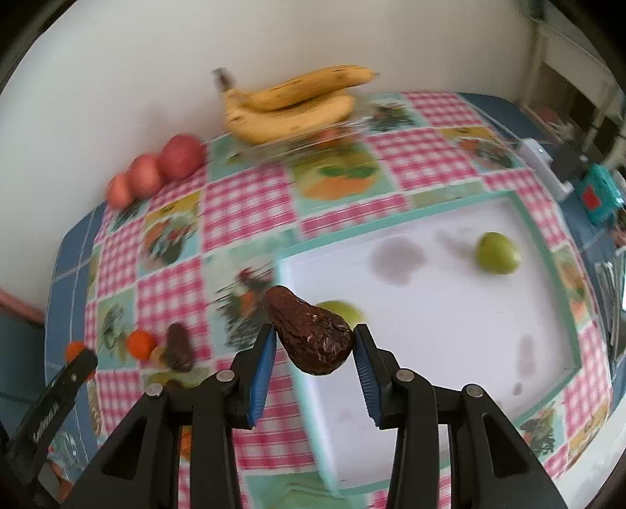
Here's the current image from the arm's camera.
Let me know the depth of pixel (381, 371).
Seen from the camera, pixel (381, 371) lies at a depth of 0.076 m.

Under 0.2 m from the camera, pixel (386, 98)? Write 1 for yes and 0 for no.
0

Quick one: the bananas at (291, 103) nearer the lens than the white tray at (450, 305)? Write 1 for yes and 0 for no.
0

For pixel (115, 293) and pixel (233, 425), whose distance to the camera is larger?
When pixel (115, 293) and pixel (233, 425) are compared by camera distance, the farther is pixel (115, 293).

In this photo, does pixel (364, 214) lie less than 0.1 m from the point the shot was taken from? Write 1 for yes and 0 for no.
0

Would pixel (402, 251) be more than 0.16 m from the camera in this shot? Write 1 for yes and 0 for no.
1

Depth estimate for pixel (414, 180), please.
Measured from the camera, pixel (414, 180) is 0.256 m away.

